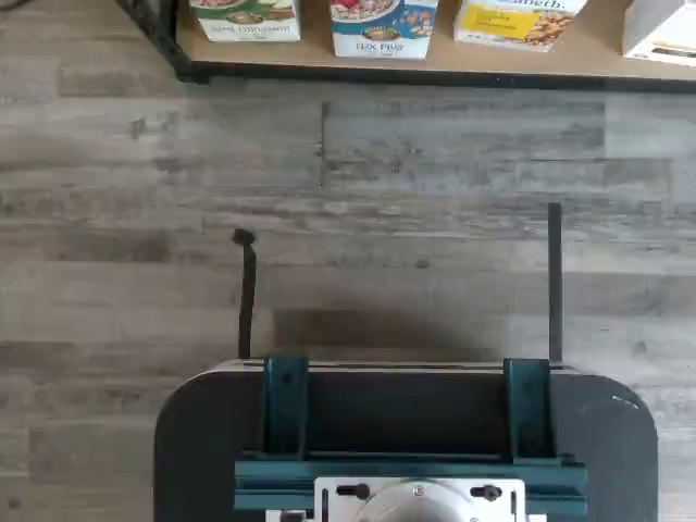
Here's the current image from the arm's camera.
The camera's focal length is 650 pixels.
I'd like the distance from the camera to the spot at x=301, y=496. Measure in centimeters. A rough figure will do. That's 58 centimeters.
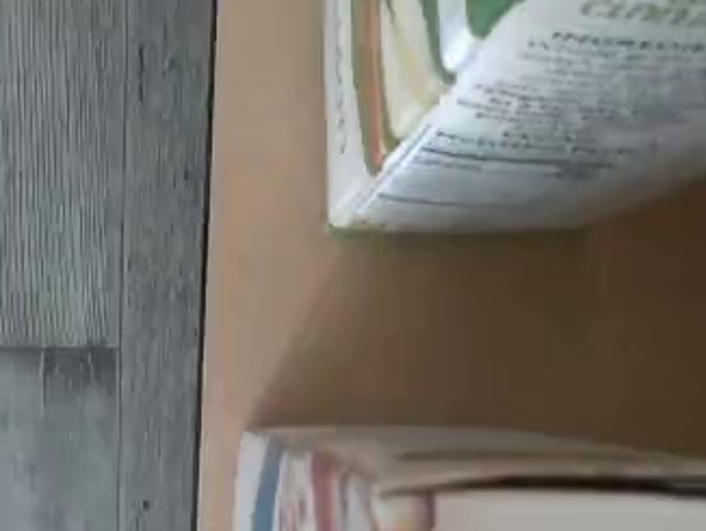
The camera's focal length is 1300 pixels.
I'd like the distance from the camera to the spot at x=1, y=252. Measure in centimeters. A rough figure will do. That's 39 centimeters.
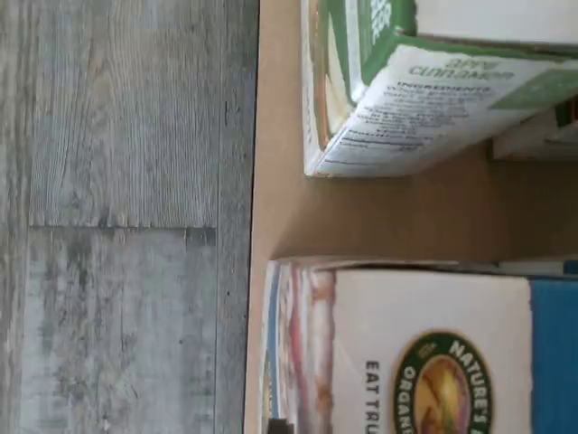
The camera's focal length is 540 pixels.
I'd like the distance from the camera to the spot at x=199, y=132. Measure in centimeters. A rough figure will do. That's 40 centimeters.
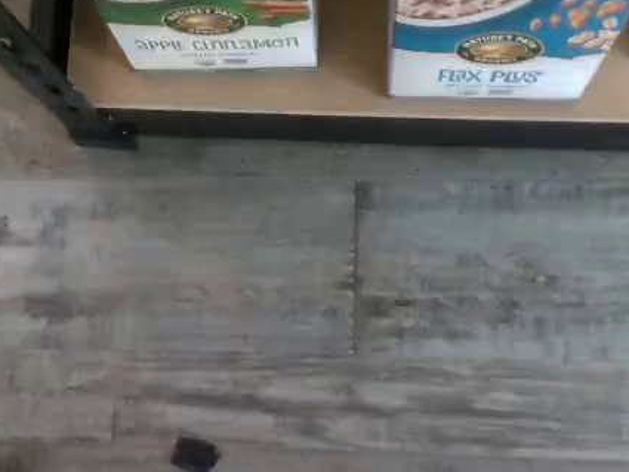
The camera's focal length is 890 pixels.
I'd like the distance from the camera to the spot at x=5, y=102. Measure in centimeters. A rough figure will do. That's 71 centimeters.
